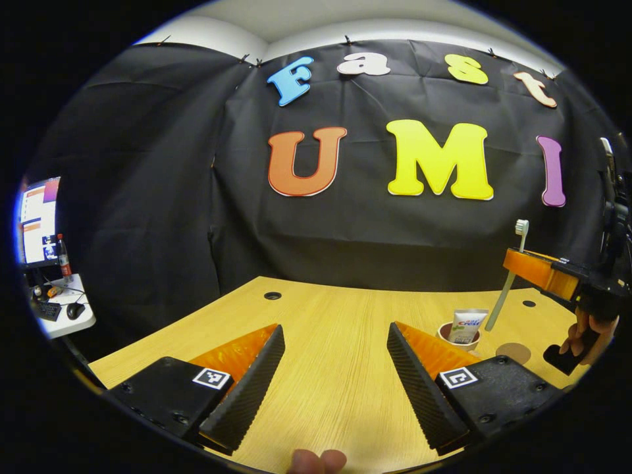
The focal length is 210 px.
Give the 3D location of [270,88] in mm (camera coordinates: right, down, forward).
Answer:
(-226, -746, 700)

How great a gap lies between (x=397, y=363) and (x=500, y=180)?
0.68m

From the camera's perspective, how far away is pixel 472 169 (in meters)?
0.48

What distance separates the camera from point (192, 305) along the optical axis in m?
0.65

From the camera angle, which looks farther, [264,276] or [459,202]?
[264,276]

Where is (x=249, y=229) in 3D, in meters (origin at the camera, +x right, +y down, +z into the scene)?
(-0.235, -0.031, 0.721)

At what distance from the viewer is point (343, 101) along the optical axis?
2.052 ft

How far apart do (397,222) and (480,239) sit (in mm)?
271

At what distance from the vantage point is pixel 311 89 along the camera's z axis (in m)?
0.65

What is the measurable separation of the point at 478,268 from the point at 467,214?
0.20m

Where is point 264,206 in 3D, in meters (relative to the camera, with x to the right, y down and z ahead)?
(-0.179, -0.120, 0.712)

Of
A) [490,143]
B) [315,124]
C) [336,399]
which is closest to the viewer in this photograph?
[336,399]

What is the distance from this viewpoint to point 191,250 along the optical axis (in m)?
0.67

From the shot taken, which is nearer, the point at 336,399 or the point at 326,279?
the point at 336,399

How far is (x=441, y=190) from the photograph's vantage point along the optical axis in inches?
20.81

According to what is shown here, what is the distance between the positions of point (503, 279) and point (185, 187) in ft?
3.75

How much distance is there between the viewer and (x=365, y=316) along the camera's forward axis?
0.46 meters

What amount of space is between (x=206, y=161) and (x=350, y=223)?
1.971 feet

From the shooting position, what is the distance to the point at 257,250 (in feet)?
2.41

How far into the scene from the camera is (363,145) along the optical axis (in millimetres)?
608

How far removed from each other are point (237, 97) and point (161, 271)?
0.82 metres

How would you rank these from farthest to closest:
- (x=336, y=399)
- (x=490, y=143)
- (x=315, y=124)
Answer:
1. (x=315, y=124)
2. (x=490, y=143)
3. (x=336, y=399)
